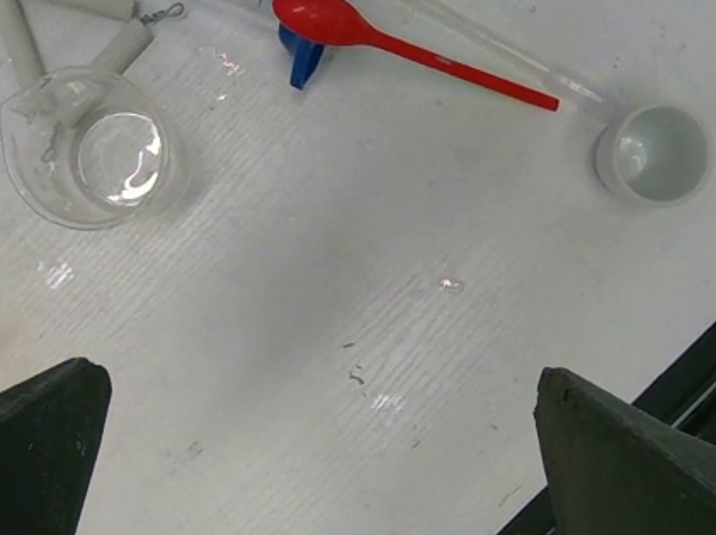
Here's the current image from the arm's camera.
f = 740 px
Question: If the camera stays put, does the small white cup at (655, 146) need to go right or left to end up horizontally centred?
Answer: Left.

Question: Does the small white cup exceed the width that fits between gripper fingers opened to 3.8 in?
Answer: Nope.

